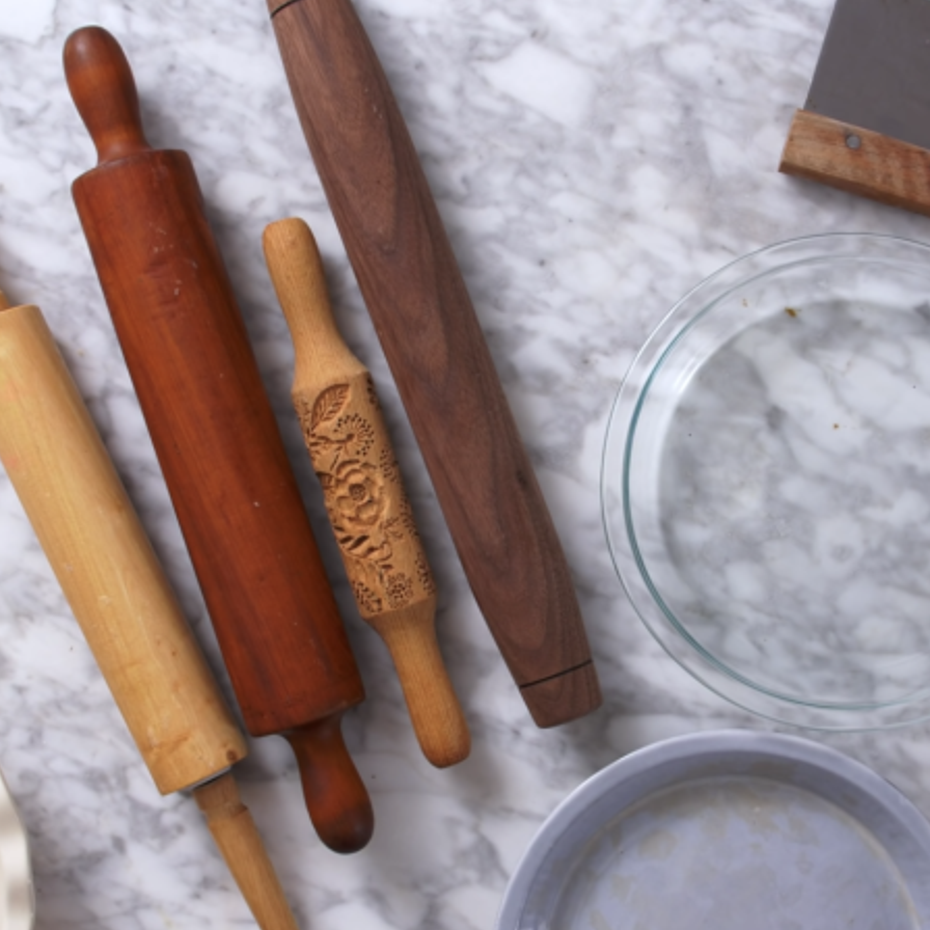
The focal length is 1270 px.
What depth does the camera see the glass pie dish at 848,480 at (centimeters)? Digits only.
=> 63.1
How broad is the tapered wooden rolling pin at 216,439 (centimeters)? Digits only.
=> 5.7
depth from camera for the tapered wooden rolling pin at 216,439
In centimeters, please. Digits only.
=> 58.0
